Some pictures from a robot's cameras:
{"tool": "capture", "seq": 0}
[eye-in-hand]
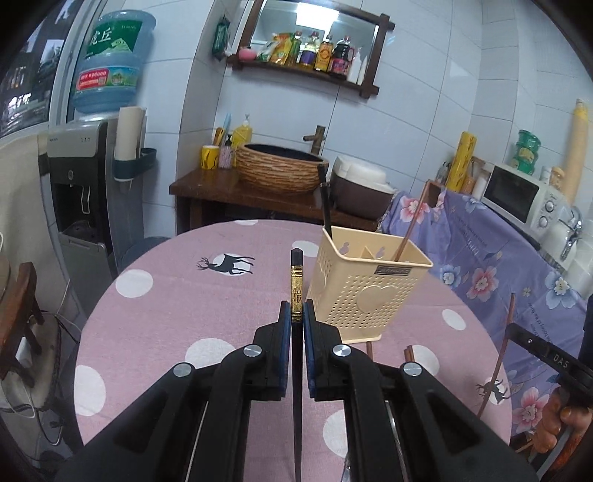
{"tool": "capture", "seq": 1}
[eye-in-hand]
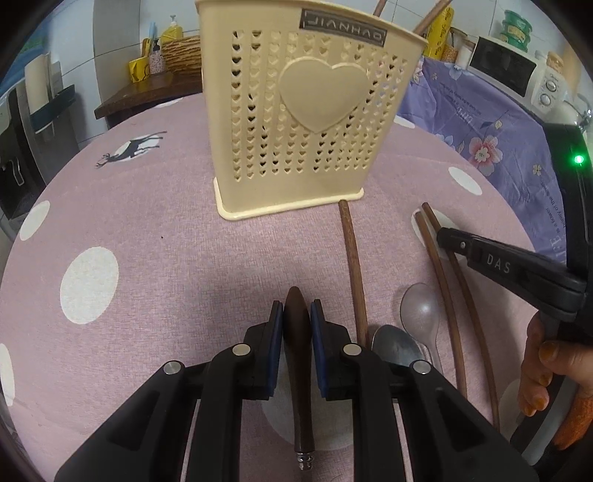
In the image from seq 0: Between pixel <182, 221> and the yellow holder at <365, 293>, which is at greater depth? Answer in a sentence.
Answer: Depth comparison of pixel <182, 221> and the yellow holder at <365, 293>: the farther is pixel <182, 221>.
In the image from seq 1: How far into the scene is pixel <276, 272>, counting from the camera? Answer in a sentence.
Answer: Relative to the camera, pixel <276, 272> sits at a depth of 5.9 inches.
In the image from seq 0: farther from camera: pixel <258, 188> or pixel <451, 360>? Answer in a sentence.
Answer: Of pixel <258, 188> and pixel <451, 360>, the one with the larger depth is pixel <258, 188>.
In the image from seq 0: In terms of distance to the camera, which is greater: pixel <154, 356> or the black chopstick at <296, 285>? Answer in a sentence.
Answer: Seen from the camera, of pixel <154, 356> and the black chopstick at <296, 285> the further one is pixel <154, 356>.
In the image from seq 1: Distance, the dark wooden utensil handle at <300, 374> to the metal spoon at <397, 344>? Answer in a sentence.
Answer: The straight-line distance between the dark wooden utensil handle at <300, 374> and the metal spoon at <397, 344> is 2.2 inches.
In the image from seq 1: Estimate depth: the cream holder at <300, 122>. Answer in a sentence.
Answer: The cream holder at <300, 122> has a depth from the camera of 4.8 inches.
